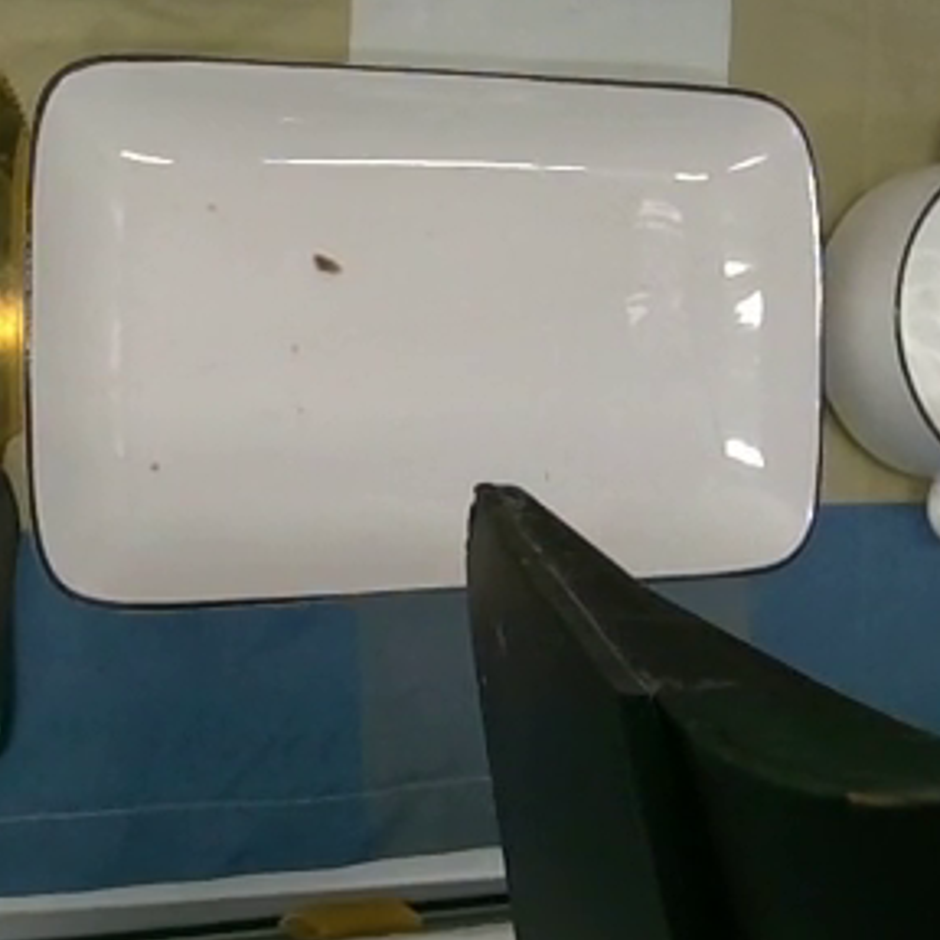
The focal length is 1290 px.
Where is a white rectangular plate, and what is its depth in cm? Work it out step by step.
Pixel: (546, 187)
Edges: (419, 73), (419, 589)
Span in the image = 589 - 73 = 516 px
Actual span ≈ 15.4 cm
Depth = focal length × actual span / span in the image = 1290 × 15.4 / 516 = 38.5 cm
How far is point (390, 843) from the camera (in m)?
0.397
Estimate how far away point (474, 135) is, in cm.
39.7
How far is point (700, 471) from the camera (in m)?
0.410
